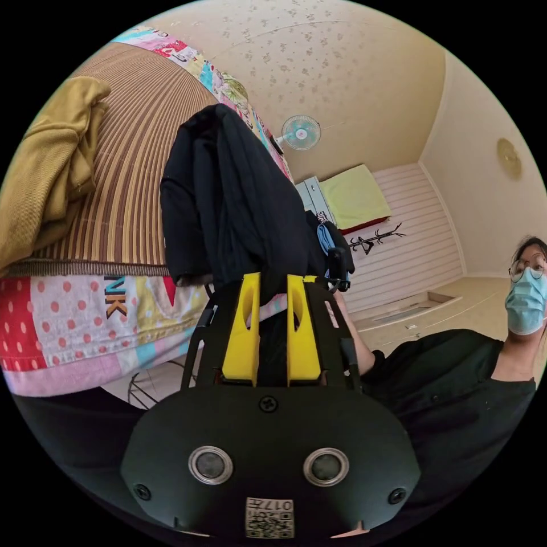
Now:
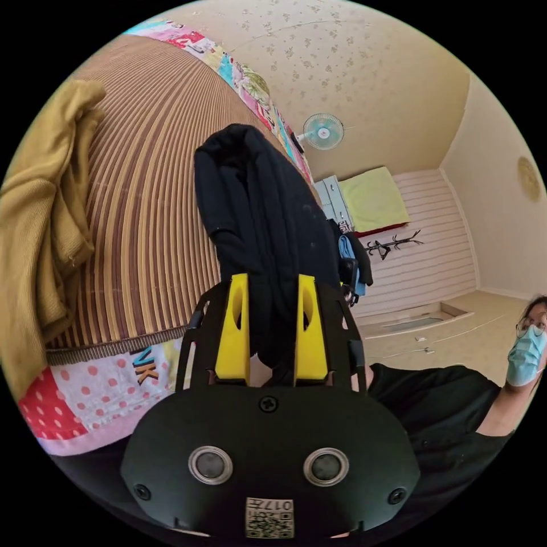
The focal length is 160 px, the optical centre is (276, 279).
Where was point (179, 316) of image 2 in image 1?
[154, 256]
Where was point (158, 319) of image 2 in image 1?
[135, 254]
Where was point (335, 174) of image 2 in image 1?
[315, 174]
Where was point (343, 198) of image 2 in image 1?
[324, 198]
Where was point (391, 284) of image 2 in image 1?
[376, 278]
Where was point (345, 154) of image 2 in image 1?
[323, 154]
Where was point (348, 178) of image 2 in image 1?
[328, 177]
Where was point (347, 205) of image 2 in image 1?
[329, 204]
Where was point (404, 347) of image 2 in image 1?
[395, 335]
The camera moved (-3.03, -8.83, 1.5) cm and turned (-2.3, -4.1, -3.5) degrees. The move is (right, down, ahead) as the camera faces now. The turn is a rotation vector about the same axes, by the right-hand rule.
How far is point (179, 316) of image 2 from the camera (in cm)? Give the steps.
Same point in image 1: (154, 256)
Lens distortion: too large to triangulate
Depth ≈ 16.4 cm
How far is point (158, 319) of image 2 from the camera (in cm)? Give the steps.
Same point in image 1: (135, 254)
Lens distortion: too large to triangulate
Depth ≈ 14.0 cm
